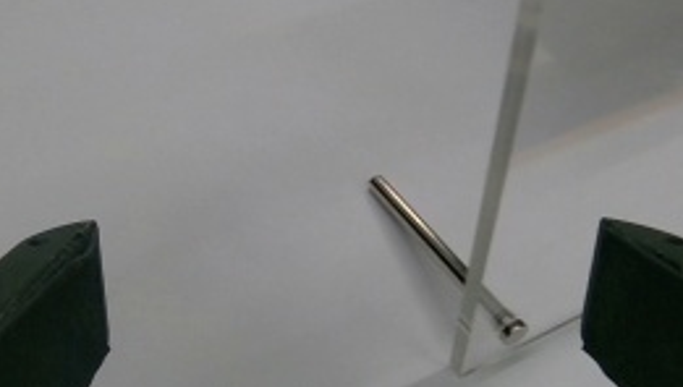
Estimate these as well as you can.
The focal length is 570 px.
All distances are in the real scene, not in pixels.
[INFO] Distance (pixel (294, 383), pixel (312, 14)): 17 centimeters
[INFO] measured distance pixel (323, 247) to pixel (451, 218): 4 centimeters
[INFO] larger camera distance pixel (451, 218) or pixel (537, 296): Pixel (451, 218)
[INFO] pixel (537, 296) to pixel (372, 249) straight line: 5 centimeters
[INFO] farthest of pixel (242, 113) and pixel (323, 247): Pixel (242, 113)
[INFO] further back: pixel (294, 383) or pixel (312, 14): Pixel (312, 14)
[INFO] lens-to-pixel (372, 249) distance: 18 centimeters
